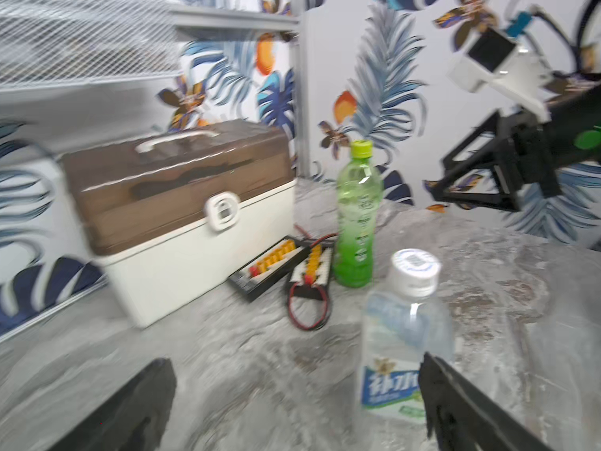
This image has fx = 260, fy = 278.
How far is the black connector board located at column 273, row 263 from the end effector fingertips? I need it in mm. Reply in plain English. Measured at the fingertips, my distance to the black connector board located at column 273, row 263 is 367 mm.
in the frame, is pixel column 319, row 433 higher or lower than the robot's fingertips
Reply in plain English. In the frame, pixel column 319, row 433 appears lower than the robot's fingertips.
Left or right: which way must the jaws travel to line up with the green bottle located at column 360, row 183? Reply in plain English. In the photo, the green bottle located at column 360, row 183 is found to the right of the gripper.
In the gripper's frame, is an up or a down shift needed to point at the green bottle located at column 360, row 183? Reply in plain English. To aim directly at the green bottle located at column 360, row 183, the end effector must shift, in its own frame, down.
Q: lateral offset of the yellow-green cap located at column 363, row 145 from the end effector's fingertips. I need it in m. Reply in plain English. Lining my fingers up with the yellow-green cap located at column 363, row 145 takes a sideways move of 0.085 m to the right.
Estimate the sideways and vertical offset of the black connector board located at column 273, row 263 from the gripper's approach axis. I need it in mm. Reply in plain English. The alignment correction needed for the black connector board located at column 273, row 263 in the end effector's frame is 43 mm to the left and 177 mm down.
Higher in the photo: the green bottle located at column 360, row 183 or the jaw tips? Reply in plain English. In the photo, the green bottle located at column 360, row 183 appears higher than the jaw tips.
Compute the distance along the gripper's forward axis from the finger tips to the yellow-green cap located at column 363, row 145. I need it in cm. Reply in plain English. In the pointing direction, the distance still to close between the jaws and the yellow-green cap located at column 363, row 145 is 29.1 cm.
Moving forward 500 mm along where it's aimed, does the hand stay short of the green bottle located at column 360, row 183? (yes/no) no
